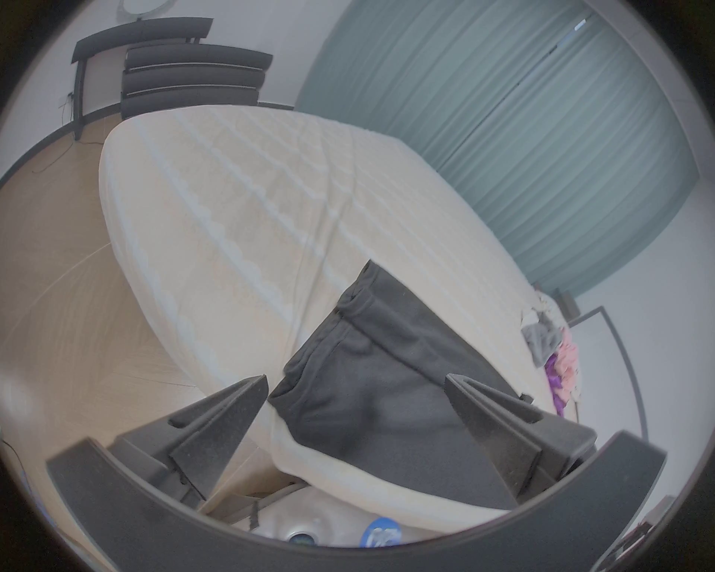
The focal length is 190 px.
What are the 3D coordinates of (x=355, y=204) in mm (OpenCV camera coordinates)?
(-2, -141, 318)

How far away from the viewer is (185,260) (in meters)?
0.133

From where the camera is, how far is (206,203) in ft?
0.546

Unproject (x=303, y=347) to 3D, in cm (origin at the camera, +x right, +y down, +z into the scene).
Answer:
(-4.6, 5.2, 15.7)

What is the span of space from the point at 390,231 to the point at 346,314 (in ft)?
0.660

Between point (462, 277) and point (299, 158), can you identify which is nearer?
point (299, 158)

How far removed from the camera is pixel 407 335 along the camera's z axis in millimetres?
216

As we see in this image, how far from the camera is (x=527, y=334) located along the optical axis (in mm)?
490

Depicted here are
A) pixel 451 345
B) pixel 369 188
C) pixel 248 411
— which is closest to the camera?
pixel 248 411

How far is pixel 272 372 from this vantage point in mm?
135

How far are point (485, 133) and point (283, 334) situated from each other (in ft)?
5.875

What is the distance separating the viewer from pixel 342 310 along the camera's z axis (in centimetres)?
19.3

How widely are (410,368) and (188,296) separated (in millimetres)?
223

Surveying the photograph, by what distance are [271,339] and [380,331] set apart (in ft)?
0.352

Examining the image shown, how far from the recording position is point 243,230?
17.9 centimetres

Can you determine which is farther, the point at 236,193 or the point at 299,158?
the point at 299,158

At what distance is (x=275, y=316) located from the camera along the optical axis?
0.516ft

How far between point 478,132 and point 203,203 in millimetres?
1757

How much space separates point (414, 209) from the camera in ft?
1.497

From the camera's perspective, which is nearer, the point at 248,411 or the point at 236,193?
the point at 248,411

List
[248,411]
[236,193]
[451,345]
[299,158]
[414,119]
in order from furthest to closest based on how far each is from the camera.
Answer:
[414,119] > [299,158] > [451,345] > [236,193] > [248,411]

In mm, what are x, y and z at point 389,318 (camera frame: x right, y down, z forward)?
(37, 37, 215)

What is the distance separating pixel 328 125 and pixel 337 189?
1.424 ft
